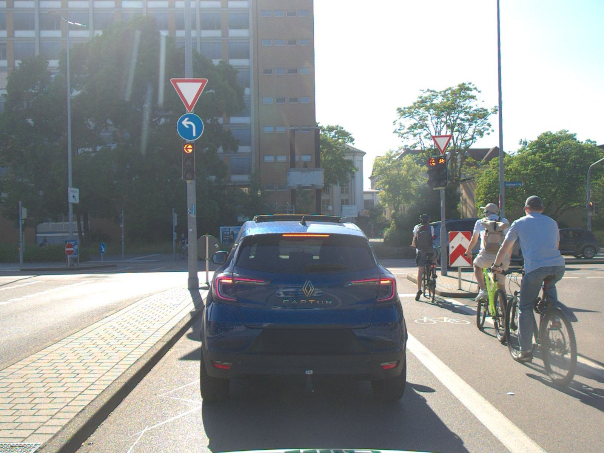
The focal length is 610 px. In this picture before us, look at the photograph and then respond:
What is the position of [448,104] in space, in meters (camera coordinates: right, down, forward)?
(15.71, -12.48, 65.40)

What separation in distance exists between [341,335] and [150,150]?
4744cm

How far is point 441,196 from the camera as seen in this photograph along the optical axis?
3863cm

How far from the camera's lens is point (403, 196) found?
3005 inches

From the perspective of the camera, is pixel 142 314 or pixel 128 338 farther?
pixel 142 314

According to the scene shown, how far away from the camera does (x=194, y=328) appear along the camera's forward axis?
30.1 feet

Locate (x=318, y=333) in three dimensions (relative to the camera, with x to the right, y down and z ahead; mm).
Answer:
(129, 820, 4887)

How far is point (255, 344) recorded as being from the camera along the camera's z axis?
187 inches

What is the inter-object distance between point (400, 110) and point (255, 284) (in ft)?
216

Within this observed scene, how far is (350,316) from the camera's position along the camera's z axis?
4868 mm

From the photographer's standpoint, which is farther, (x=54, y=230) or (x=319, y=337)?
(x=54, y=230)

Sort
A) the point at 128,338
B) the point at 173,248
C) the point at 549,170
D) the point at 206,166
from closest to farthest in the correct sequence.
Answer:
the point at 128,338
the point at 549,170
the point at 173,248
the point at 206,166

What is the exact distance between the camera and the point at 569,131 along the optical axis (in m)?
47.3

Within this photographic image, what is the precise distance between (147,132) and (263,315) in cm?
4729

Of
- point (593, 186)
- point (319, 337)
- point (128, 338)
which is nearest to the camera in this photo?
point (319, 337)

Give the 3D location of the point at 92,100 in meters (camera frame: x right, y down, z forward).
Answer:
(-17.58, -10.08, 51.11)

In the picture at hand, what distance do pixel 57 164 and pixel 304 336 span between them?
4860cm

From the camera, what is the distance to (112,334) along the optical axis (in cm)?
800

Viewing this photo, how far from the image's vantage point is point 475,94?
2735 inches

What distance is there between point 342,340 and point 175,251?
3955 centimetres

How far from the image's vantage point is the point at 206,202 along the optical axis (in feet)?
177

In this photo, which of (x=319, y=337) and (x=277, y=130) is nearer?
(x=319, y=337)

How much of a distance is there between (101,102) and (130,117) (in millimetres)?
2819
